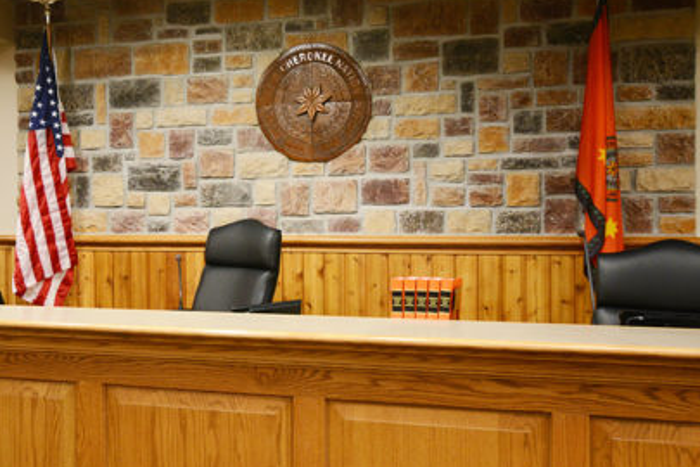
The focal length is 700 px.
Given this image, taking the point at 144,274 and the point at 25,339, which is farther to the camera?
the point at 144,274

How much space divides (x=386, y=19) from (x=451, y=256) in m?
1.34

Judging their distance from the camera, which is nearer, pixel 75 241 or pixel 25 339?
pixel 25 339

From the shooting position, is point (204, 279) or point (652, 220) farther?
point (652, 220)

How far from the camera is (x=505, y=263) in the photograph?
3796 millimetres

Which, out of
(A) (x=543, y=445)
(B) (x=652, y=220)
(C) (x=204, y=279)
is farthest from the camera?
(B) (x=652, y=220)

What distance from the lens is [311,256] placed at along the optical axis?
3945 mm

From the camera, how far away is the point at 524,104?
3799 millimetres

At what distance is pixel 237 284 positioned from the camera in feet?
10.0

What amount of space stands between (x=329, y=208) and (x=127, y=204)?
1.25 m

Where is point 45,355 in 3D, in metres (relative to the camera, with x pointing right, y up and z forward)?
(-0.70, -0.28, 1.55)

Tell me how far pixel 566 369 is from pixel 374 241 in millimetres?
2523

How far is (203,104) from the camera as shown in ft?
13.3

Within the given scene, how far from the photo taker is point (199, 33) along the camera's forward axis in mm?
4030

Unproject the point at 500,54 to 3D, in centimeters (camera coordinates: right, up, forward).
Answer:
(79, 95, 381)

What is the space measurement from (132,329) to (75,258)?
2766mm

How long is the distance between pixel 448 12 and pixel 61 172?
2365 millimetres

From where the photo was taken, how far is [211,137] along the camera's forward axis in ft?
13.3

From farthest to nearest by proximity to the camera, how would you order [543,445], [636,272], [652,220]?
1. [652,220]
2. [636,272]
3. [543,445]

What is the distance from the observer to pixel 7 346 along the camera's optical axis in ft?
5.10

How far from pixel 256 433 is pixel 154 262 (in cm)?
280

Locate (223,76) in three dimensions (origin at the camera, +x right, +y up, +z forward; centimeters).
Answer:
(-74, 92, 402)

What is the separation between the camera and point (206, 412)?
4.87 feet
